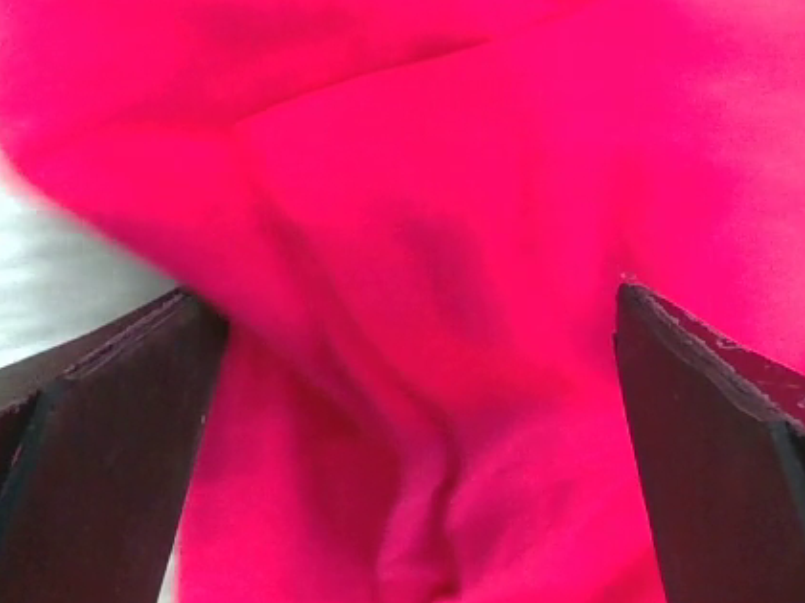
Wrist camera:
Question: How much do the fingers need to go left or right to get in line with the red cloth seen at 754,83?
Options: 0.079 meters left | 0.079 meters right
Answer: 0.079 meters right

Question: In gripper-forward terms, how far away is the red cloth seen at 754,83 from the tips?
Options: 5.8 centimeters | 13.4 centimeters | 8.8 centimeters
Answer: 5.8 centimeters

